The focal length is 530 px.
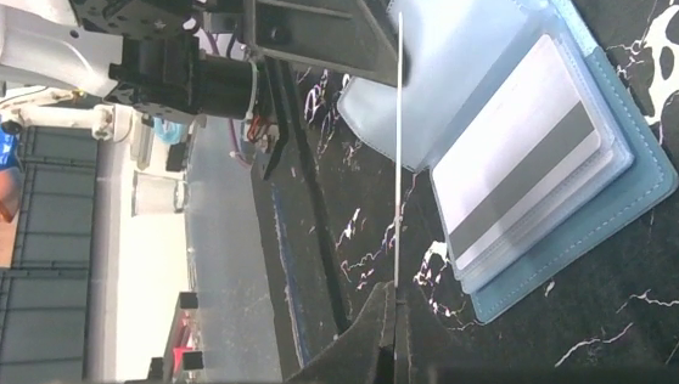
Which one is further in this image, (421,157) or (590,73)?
(421,157)

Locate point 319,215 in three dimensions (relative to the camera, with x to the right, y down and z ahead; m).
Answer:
(-0.014, 0.019, 0.418)

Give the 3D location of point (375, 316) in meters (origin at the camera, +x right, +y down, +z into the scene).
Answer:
(0.008, 0.026, 0.110)

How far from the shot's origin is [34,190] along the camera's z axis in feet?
8.815

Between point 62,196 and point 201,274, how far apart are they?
2.125 meters

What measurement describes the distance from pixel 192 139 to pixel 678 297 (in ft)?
3.288

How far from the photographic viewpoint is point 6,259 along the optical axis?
2.410 metres

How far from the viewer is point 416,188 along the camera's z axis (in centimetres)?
28.0

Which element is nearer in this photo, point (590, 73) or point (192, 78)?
point (590, 73)

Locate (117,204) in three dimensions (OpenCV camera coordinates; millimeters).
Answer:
(-1096, 69, 2783)

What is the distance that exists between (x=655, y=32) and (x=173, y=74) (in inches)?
17.35

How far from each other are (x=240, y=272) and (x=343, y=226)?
30.6 centimetres

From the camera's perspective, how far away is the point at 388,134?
0.240 meters

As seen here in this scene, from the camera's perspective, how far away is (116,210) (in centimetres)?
275.5

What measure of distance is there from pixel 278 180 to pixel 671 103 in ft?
1.337

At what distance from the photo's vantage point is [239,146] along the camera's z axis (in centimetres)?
67.9

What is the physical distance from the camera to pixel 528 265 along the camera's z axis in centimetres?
18.3

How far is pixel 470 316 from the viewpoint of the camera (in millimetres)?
228

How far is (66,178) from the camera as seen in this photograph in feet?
9.143

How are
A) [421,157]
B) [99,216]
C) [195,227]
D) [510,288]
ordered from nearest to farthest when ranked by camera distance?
1. [510,288]
2. [421,157]
3. [195,227]
4. [99,216]

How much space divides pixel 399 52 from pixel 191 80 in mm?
360

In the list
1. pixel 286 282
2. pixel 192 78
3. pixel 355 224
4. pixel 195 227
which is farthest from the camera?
pixel 195 227

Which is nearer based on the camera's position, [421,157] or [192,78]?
[421,157]
